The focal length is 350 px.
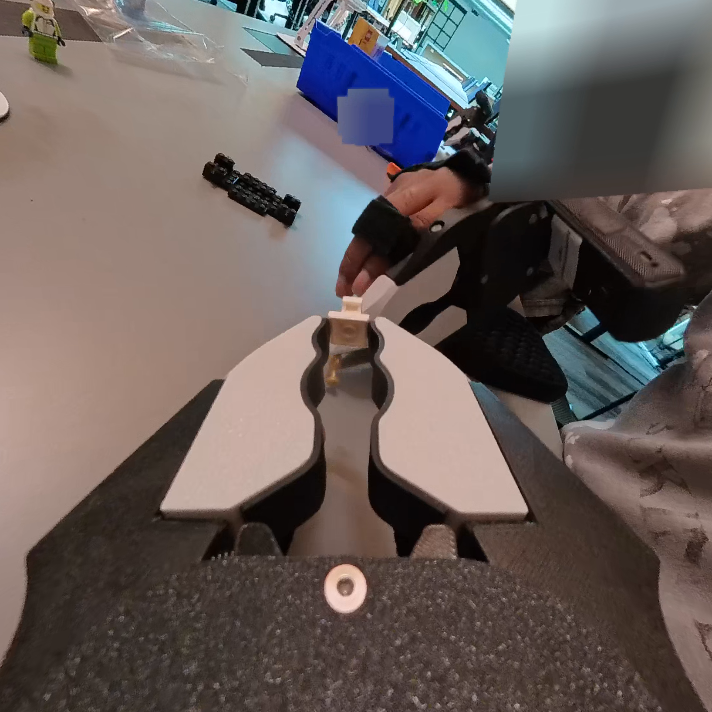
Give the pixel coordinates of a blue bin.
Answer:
(367, 96)

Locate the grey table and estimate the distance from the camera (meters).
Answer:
(114,290), 0.178 meters

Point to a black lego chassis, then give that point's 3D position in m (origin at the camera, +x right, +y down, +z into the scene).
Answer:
(250, 195), at (-0.090, -0.138, 0.296)

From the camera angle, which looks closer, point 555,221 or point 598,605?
point 598,605

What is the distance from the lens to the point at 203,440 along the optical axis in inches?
2.97

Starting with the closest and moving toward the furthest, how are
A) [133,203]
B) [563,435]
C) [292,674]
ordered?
[292,674], [133,203], [563,435]

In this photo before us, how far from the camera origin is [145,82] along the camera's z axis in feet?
1.069

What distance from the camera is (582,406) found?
7.470 ft

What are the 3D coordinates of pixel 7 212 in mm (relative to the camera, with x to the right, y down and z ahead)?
(-174, -72, 171)

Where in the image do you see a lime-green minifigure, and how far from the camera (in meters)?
(42,25), 0.247 meters

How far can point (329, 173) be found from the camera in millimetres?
442

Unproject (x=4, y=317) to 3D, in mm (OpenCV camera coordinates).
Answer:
(-146, -16, 143)

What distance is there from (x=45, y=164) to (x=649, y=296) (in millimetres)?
328

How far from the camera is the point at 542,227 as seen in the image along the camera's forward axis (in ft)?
0.698

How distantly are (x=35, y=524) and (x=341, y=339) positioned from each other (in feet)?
0.387

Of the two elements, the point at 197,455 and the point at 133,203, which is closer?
the point at 197,455

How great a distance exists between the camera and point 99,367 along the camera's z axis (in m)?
0.152

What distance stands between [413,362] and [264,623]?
2.79 inches

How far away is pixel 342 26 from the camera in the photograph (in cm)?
104.9

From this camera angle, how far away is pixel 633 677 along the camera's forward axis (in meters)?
0.044

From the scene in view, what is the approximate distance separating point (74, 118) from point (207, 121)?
0.135m
